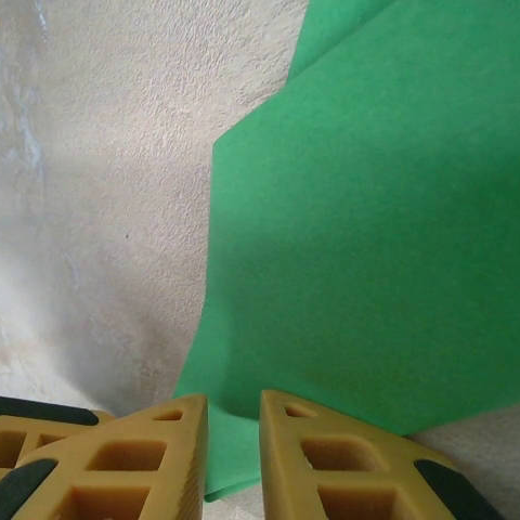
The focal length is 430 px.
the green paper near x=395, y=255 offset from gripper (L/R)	right by 23 mm
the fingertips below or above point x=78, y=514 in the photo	above
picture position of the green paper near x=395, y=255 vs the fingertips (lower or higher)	higher
